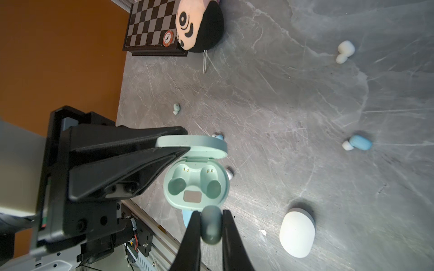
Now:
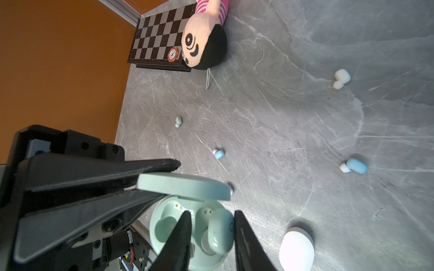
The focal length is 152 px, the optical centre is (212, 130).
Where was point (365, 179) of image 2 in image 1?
[368, 156]
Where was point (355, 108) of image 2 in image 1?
[360, 82]
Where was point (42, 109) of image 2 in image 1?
[39, 101]
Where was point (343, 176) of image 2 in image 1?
[345, 154]
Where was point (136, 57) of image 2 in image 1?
[131, 44]
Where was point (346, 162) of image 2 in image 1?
[349, 140]
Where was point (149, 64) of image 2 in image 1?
[144, 51]
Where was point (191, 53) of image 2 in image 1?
[186, 34]
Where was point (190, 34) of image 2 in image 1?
[183, 13]
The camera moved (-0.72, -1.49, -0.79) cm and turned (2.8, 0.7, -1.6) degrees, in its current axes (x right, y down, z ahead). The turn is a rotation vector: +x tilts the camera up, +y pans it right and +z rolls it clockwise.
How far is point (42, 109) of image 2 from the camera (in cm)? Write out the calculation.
In image 1: (39, 101)
Lens distortion: small
Corrected for the turn = (39, 101) rotated by (-2.8, -0.7, 1.6) degrees = (37, 103)
Shift in y = 103 − 109 = -6 px, too small to triangulate
Depth by eye ≈ 50.4 cm
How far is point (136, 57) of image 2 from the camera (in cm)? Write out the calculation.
In image 1: (131, 44)
Lens distortion: small, but non-square pixels can throw off triangulation
Depth by eye ≈ 54.3 cm
